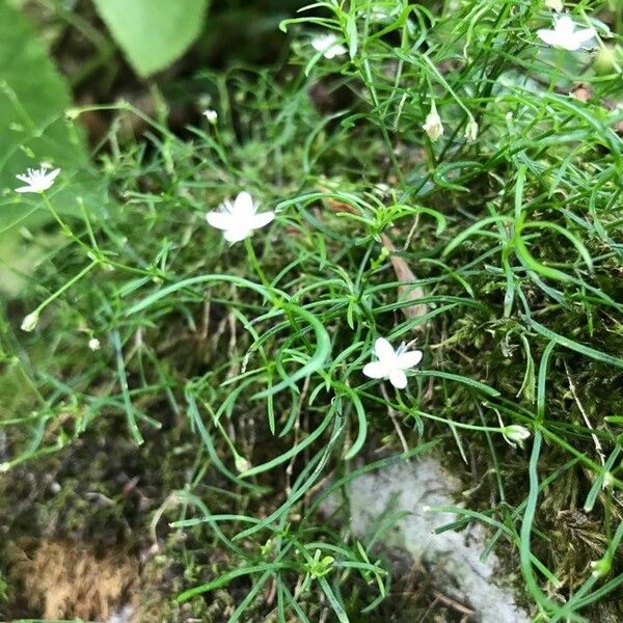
I'd like to know which is nearer the camera: the rock or the white flower at pixel 239,217. Use a full sentence.
Answer: When the rock and the white flower at pixel 239,217 are compared by distance to the camera, the closer is the white flower.
